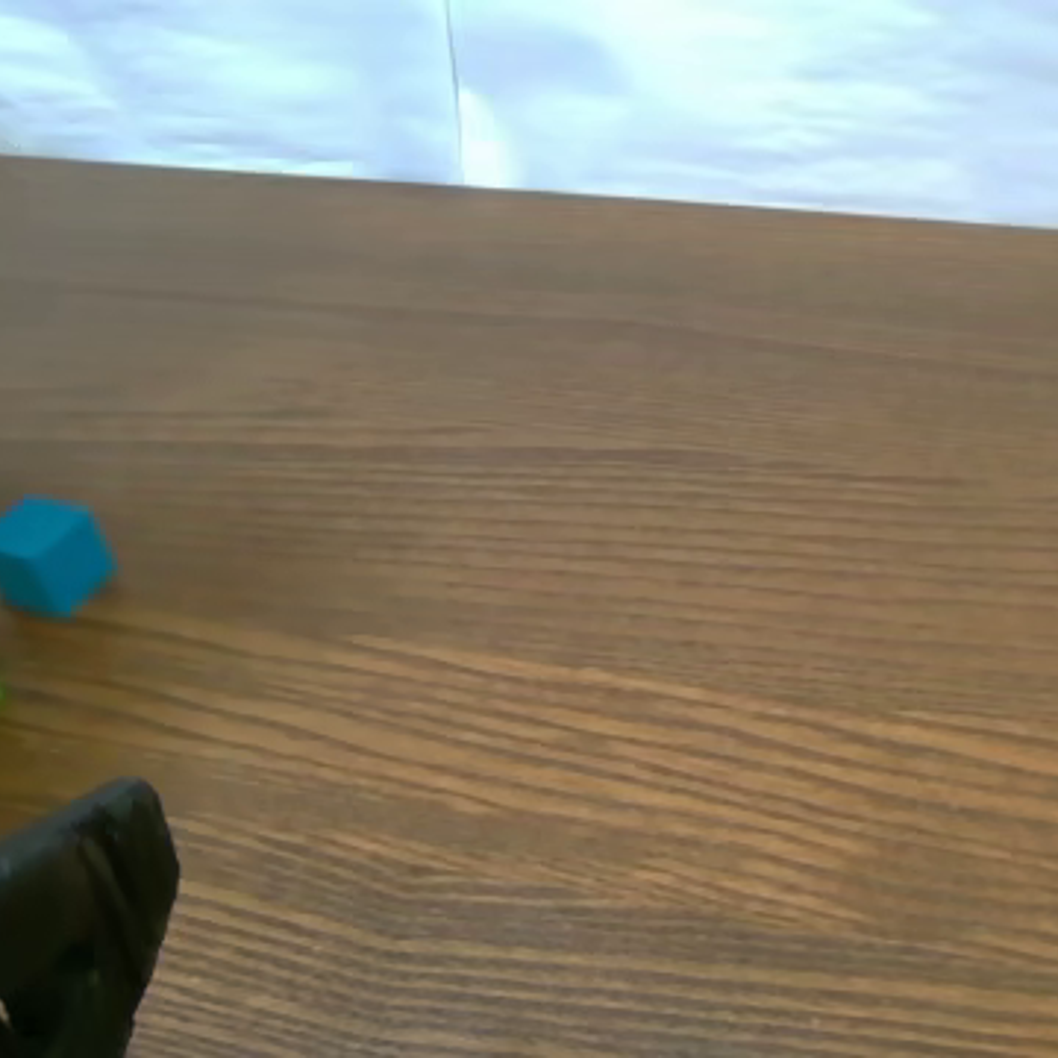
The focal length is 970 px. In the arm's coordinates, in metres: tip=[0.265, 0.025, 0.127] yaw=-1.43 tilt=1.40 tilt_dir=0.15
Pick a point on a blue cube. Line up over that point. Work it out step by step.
Blue cube: at (42, 553)
Spot straight below the gripper: below the image
Gap right in the image ~ -0.191 m
Gap up in the image ~ 0.171 m
Image right, in the arm's axes = (cos(yaw), sin(yaw)) = (cos(-1.43), sin(-1.43)) = (0.140, -0.990)
Image up, in the arm's axes = (-sin(yaw), cos(yaw)) = (0.990, 0.140)
Move = gap right * image right + gap up * image up = -0.191 * (0.140, -0.990) + 0.171 * (0.990, 0.140) = (0.143, 0.213) m
Goal = tip + move = (0.265, 0.025) + (0.143, 0.213) = (0.408, 0.238) m
Distance to move = sqrt(0.143**2 + 0.213**2) = 0.257 m
Lined up to begin with (within 0.02 m)? 0.257 >= 0.02, so no
